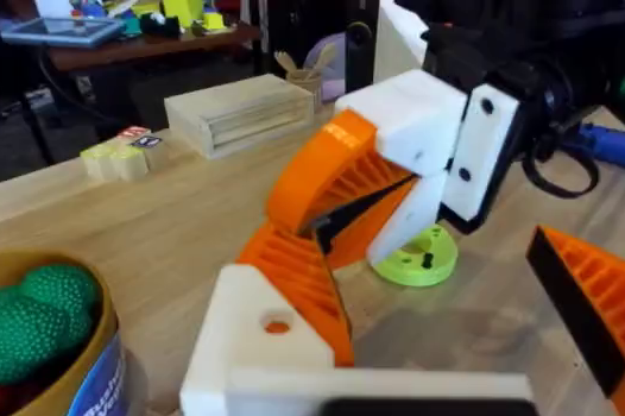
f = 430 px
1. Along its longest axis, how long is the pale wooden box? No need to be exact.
0.21 m
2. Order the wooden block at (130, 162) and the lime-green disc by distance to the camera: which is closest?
the lime-green disc
